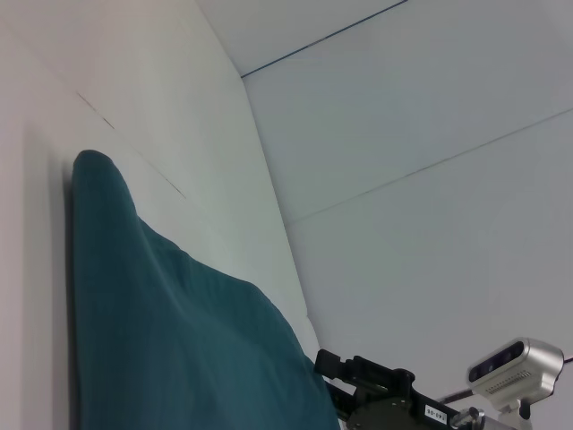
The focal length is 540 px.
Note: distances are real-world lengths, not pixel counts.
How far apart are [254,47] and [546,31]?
0.54 metres

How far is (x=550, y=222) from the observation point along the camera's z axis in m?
0.86

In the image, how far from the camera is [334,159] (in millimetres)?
1024

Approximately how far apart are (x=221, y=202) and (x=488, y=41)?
26.08 inches

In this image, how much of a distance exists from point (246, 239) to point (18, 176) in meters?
0.43

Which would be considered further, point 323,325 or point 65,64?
point 323,325

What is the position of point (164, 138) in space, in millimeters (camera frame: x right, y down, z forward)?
(-116, -80, 547)

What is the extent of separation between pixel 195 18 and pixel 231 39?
0.507 feet

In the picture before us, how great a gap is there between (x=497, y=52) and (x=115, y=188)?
894 mm

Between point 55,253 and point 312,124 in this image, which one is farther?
point 312,124

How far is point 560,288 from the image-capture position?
0.82m

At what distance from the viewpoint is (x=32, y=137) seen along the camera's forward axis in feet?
1.05

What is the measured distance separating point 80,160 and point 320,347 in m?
0.64

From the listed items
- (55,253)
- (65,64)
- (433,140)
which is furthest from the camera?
(433,140)

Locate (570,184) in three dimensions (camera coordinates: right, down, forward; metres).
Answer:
(0.462, -0.055, 0.877)

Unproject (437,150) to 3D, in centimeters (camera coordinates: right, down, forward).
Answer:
(27.6, -11.9, 96.6)

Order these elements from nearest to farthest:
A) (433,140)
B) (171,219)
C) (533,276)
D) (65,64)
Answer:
(65,64)
(171,219)
(533,276)
(433,140)

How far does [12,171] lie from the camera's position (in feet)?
0.95

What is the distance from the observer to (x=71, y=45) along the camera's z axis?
423 mm

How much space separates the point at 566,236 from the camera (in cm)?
84.7

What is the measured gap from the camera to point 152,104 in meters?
0.55

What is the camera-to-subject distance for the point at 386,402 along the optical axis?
1.512 feet

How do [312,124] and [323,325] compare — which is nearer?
[323,325]
